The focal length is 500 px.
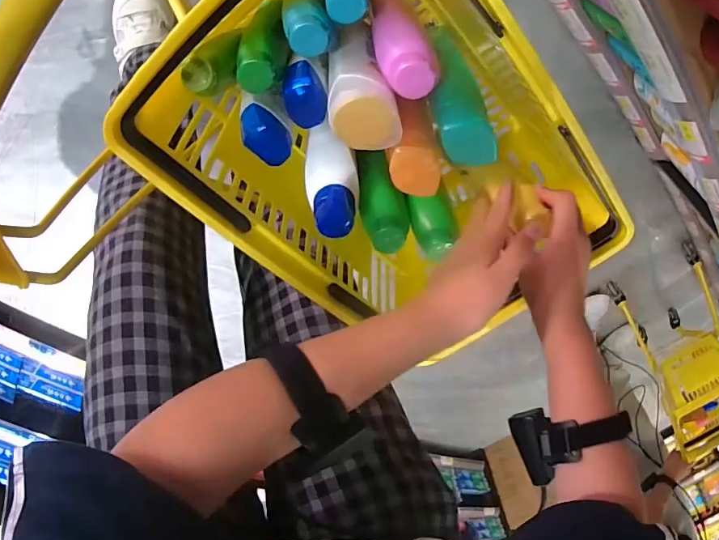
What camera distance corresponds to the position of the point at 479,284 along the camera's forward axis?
0.323 meters

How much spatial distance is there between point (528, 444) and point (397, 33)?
0.359 m

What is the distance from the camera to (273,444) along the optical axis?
27.3 cm

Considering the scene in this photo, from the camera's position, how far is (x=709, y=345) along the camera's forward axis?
1313mm

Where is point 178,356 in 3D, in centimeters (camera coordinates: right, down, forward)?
(-16.0, 7.5, 41.1)

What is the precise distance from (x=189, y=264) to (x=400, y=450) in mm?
273

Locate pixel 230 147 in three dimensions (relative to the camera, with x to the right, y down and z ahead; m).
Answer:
(-0.123, -0.112, 0.445)

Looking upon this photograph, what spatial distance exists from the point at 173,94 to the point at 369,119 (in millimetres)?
181

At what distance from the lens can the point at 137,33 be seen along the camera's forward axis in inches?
25.39

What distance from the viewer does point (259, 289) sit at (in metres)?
0.554

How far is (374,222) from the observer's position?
0.443m

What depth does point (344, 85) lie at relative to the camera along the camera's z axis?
0.345 metres

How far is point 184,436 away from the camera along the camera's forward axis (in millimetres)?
253

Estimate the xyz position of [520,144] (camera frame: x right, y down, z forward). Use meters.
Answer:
(0.197, -0.157, 0.582)

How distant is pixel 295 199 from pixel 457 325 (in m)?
0.235

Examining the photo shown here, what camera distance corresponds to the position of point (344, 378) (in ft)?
0.972

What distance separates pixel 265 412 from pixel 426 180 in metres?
0.217
